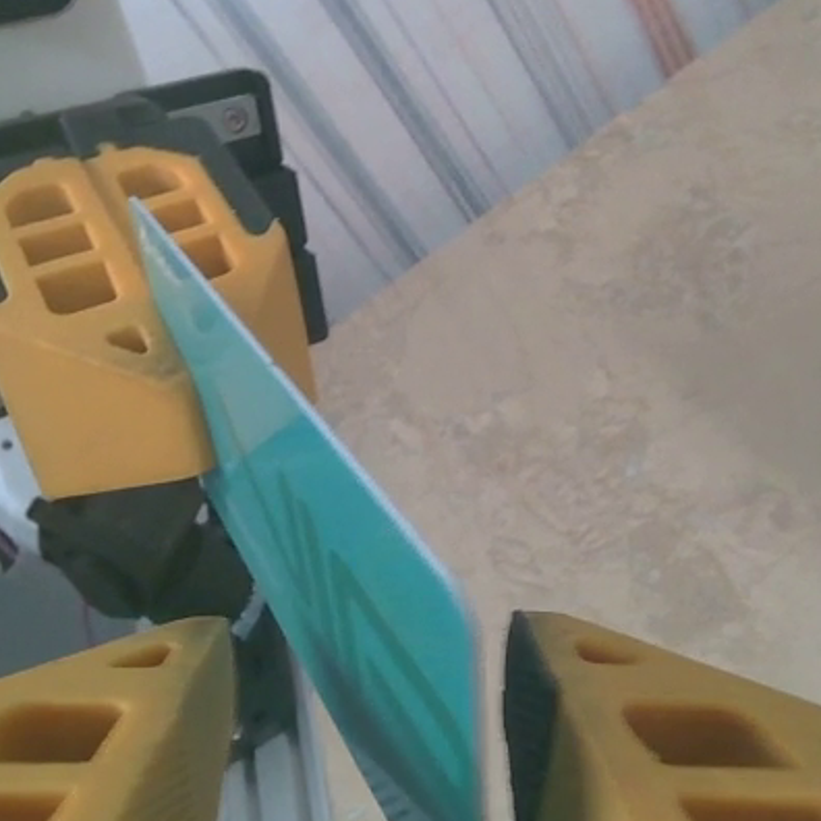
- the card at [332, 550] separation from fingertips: 2.2 cm
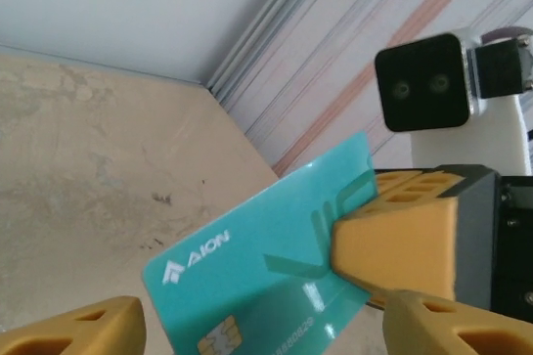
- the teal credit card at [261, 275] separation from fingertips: 0.8 cm
